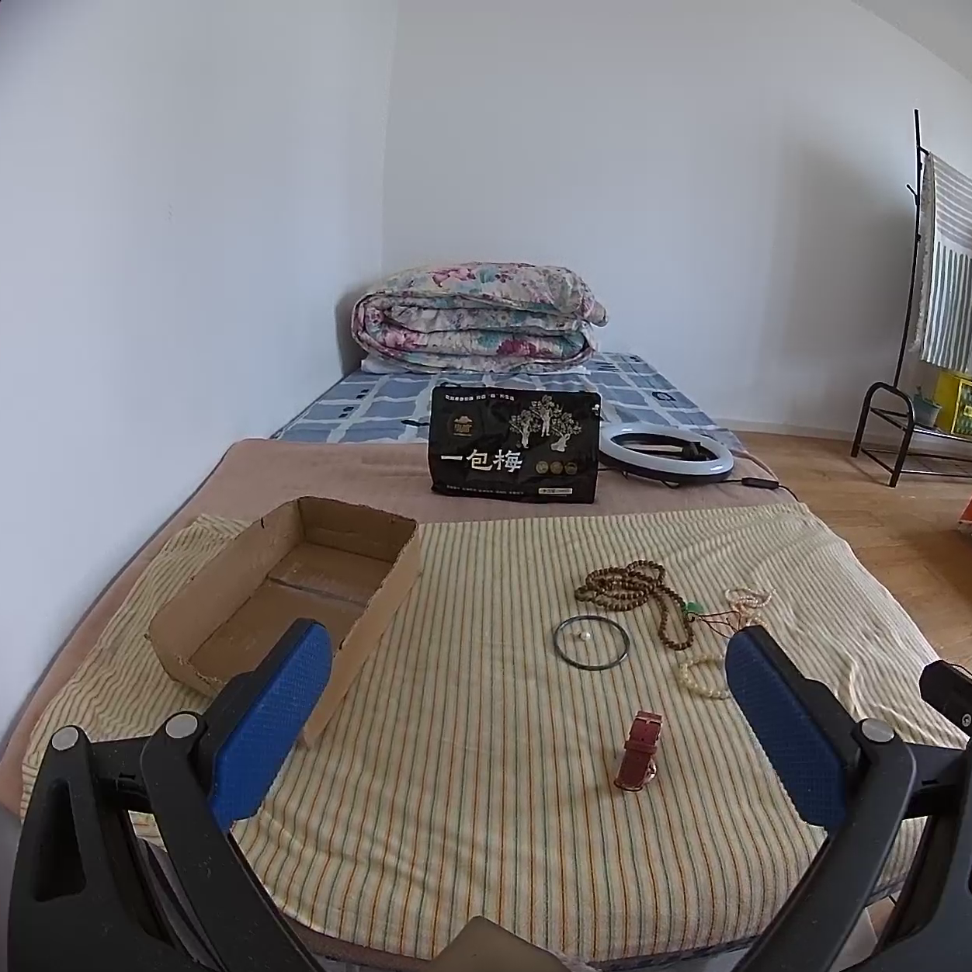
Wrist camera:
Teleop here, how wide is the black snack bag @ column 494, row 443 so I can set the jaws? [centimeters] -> Something like 15.4 centimeters.
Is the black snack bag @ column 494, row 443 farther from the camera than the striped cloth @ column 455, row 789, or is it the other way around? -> The black snack bag is deeper.
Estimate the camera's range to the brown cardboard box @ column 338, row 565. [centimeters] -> Around 49.6 centimeters.
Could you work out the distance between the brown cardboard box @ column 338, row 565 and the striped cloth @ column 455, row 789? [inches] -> Looks like 11.4 inches.
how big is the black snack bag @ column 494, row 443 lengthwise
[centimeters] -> About 23.5 centimeters, I think.
